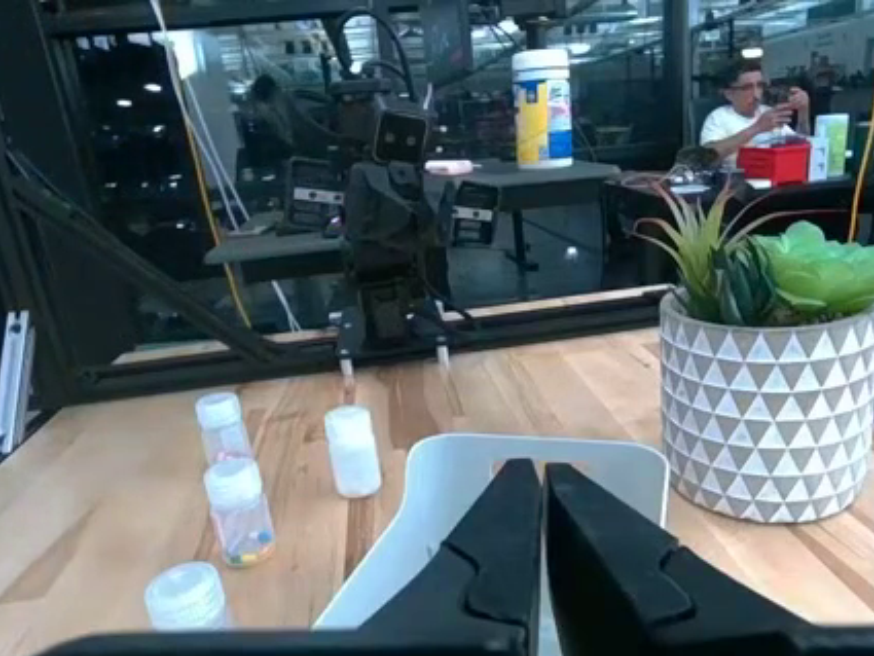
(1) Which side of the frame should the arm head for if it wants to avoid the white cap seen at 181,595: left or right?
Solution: right
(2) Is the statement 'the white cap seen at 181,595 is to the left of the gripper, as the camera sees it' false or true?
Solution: true
